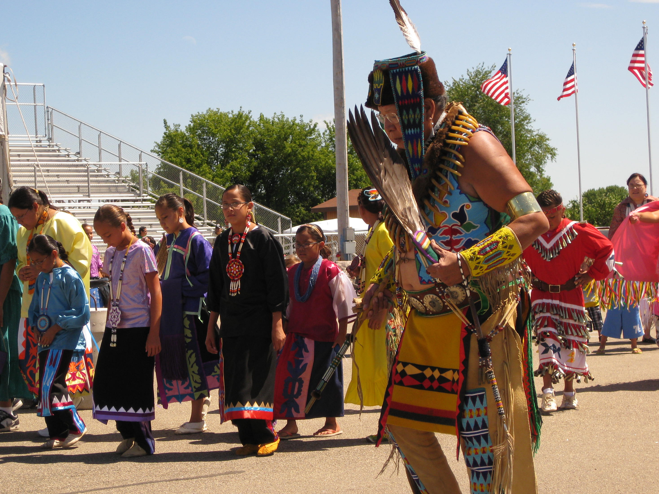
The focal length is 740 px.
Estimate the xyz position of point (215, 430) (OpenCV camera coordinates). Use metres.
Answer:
(-0.95, 1.53, 6.18)

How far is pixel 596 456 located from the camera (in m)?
4.77

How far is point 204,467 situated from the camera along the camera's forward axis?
4909 mm

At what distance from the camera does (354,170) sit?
6237 centimetres

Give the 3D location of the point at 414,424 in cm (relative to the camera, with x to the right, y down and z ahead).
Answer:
(32, 67, 281)

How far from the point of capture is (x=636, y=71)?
88.0ft

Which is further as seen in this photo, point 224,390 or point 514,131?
point 514,131

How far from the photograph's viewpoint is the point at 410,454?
2858 mm

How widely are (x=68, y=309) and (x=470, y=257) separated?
3.88 m

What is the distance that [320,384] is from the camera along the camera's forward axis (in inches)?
148

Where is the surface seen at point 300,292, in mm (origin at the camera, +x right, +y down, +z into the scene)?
(-232, 367, 6020)

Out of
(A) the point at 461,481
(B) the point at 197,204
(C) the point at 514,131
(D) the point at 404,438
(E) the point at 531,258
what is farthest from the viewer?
(C) the point at 514,131

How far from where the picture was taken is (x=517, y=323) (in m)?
2.86

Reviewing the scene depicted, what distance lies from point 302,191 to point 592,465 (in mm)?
58545

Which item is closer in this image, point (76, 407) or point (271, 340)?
point (271, 340)

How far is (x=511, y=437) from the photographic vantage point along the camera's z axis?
2.65 m

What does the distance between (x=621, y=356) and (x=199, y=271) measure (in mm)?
6103

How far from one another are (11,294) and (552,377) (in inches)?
182

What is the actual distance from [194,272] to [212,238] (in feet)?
46.5

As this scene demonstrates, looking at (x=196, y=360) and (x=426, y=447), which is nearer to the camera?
(x=426, y=447)

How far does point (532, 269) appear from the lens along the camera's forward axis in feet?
21.6

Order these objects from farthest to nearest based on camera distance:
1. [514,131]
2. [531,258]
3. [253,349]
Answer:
[514,131], [531,258], [253,349]

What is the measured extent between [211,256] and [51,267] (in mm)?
1207
